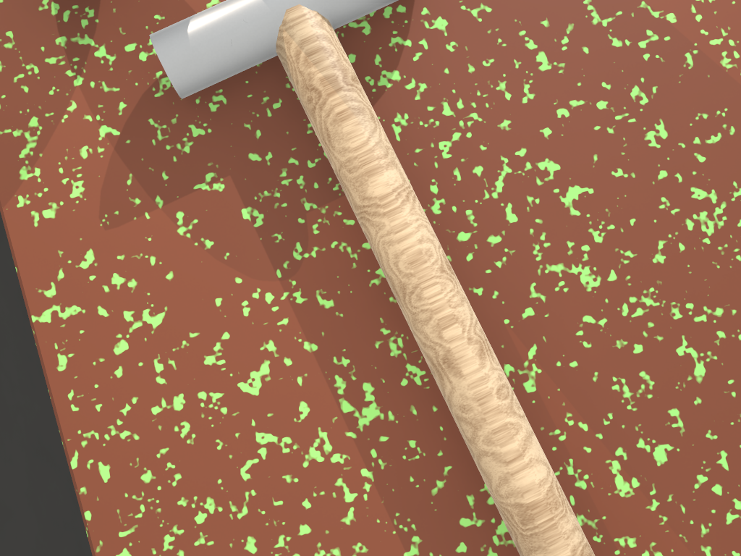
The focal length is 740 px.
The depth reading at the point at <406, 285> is 0.276 meters.
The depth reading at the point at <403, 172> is 0.286 meters.
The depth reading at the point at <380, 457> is 0.291 meters.
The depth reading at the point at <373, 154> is 0.280 meters.
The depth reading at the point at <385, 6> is 0.314 meters.
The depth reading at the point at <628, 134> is 0.307 meters.
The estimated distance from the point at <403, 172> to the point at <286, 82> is 0.068 meters.
